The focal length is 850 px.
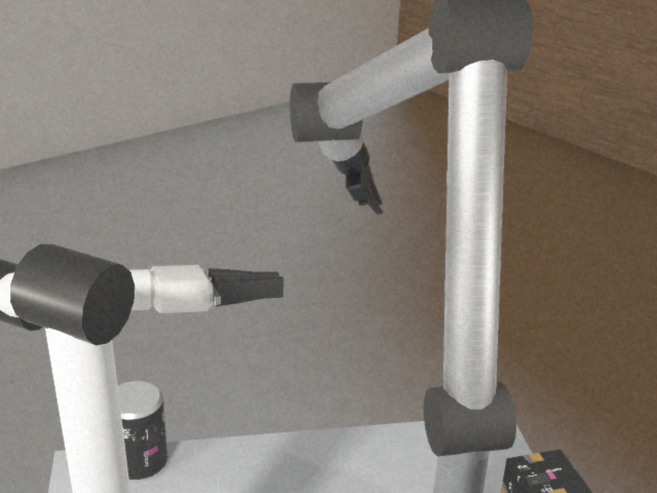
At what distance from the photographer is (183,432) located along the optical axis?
7.554 ft

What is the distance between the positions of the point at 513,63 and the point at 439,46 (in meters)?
0.07

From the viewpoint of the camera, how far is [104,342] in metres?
0.60

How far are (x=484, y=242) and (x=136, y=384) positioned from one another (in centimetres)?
50.3

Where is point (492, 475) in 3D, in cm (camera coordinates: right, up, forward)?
(21.7, -30.3, 113.7)

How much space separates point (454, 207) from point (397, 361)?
179.8 cm

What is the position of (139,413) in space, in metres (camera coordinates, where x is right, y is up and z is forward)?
(-0.235, -0.207, 1.052)

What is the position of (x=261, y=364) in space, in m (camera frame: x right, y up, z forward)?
(-0.204, -0.357, 2.585)

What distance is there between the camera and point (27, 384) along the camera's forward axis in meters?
2.46

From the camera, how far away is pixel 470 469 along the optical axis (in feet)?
3.10

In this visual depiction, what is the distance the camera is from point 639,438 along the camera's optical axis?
235.4 centimetres

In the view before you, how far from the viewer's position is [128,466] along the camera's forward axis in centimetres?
108.7

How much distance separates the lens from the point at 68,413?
634 millimetres

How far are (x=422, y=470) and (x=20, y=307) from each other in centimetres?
69.4

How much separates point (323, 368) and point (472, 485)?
1633 millimetres

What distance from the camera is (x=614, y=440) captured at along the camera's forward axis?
234.3 centimetres

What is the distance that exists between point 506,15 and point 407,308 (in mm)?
2120

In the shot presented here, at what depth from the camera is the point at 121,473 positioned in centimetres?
67.9
